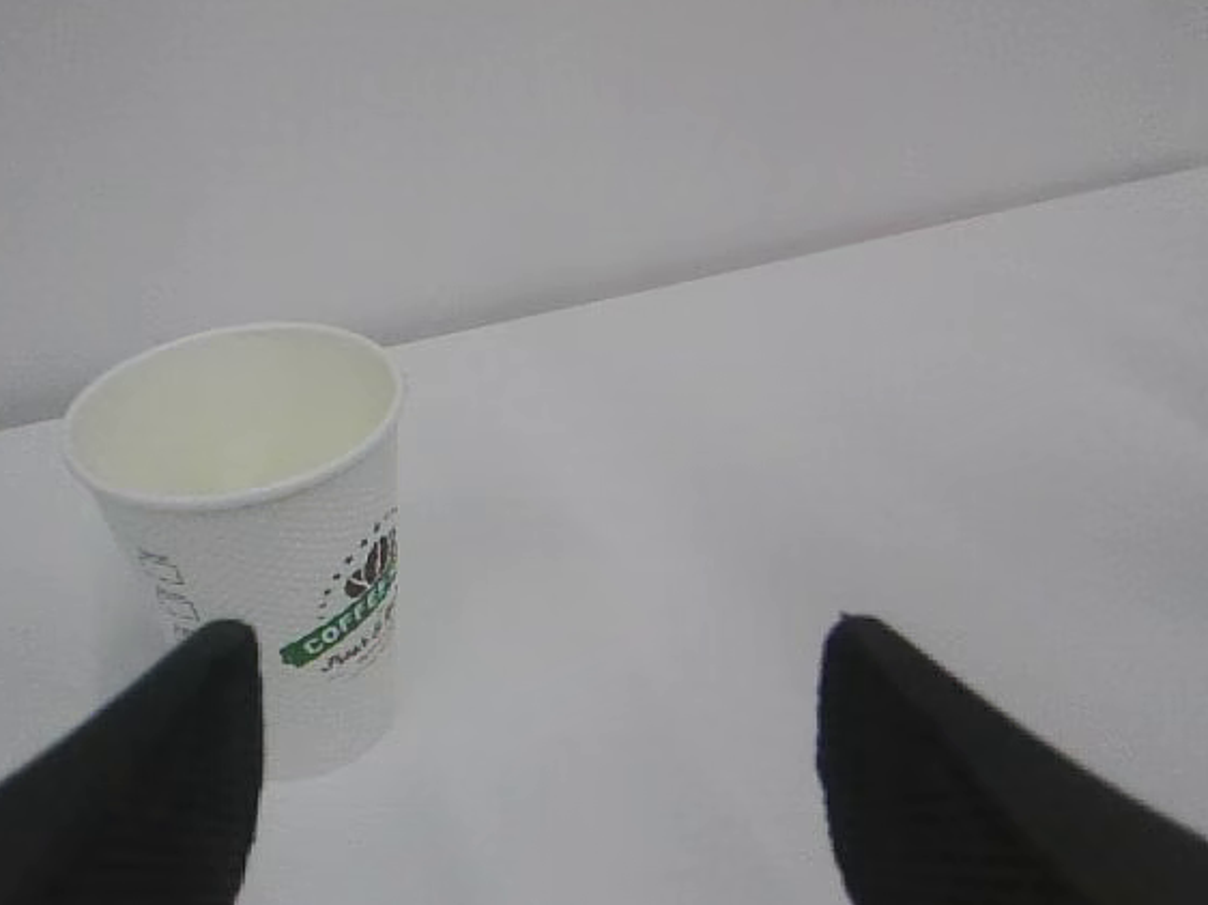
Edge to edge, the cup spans 71 millimeters.
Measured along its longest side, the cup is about 119 millimeters.
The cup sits 254 millimeters from the camera.
